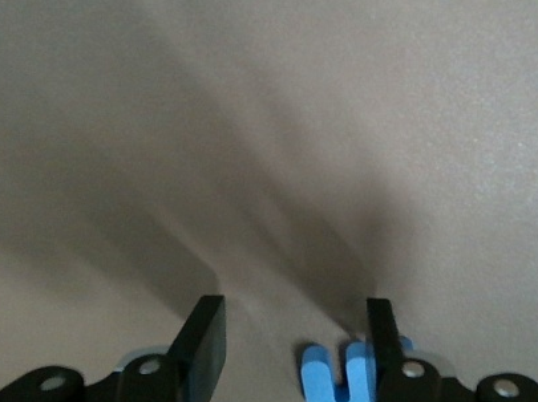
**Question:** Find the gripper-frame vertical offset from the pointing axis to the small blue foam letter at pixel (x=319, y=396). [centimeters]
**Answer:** down: 1.5 cm

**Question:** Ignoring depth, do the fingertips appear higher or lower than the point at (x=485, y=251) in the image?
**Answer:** lower

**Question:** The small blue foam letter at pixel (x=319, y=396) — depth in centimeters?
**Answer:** approx. 16.0 cm

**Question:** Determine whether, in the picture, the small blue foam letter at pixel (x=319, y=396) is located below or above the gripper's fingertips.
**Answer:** below

